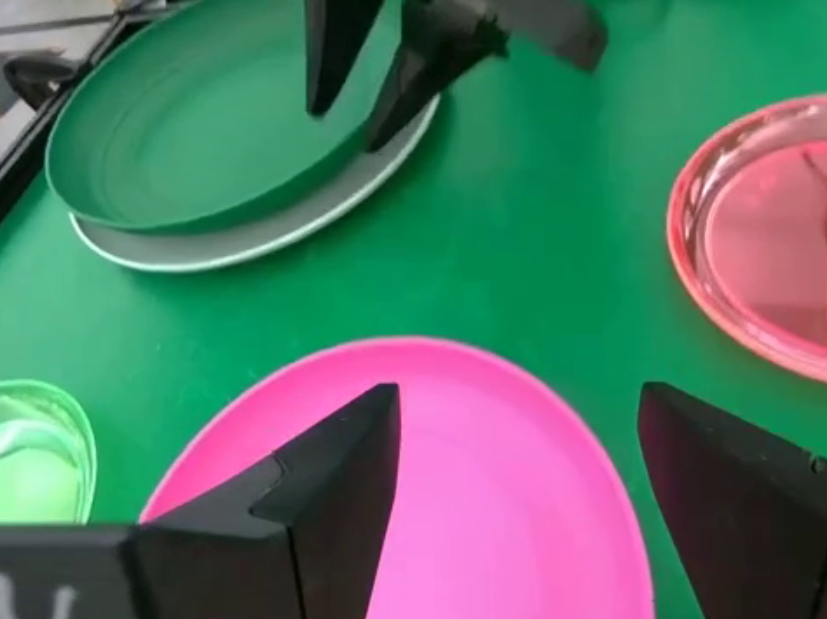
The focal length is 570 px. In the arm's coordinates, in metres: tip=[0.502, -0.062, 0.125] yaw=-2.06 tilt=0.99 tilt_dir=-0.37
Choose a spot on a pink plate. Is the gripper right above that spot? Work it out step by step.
Pink plate: pixel (515, 543)
Spot straight below the gripper: (553, 553)
Gap right in the image ≈ -0.013 m
Gap up in the image ≈ 0.005 m
Image right, in the arm's axes = (cos(yaw), sin(yaw)) = (cos(-2.06), sin(-2.06)) = (-0.470, -0.883)
Image up, in the arm's axes = (-sin(yaw), cos(yaw)) = (0.883, -0.470)
Move = gap right × image right + gap up × image up = -0.013 × (-0.470, -0.883) + 0.005 × (0.883, -0.470) = (0.011, 0.009) m
Goal = tip + move = (0.502, -0.062) + (0.011, 0.009) = (0.513, -0.053) m
Distance to move = √(0.011² + 0.009²) = 0.014 m
Lined up (within 0.02 m)? 0.014 < 0.02, so yes
